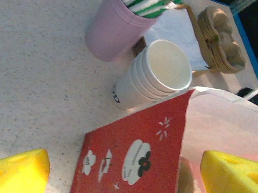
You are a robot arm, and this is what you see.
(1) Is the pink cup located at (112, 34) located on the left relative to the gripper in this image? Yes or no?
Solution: Yes.
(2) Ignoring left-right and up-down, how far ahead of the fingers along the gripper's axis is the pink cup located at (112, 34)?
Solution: Around 30.2 centimetres.
